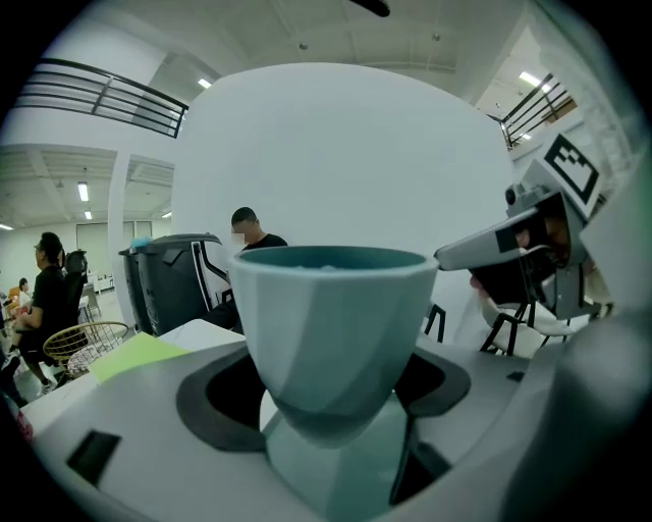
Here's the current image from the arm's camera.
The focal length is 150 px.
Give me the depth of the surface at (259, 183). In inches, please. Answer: about 47.4 inches
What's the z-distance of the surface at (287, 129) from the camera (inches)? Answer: about 42.0 inches
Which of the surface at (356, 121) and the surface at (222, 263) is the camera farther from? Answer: the surface at (222, 263)
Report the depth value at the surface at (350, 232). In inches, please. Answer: about 42.0 inches
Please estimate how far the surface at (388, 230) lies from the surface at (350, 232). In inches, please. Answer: about 10.3 inches
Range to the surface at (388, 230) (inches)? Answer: about 39.3 inches
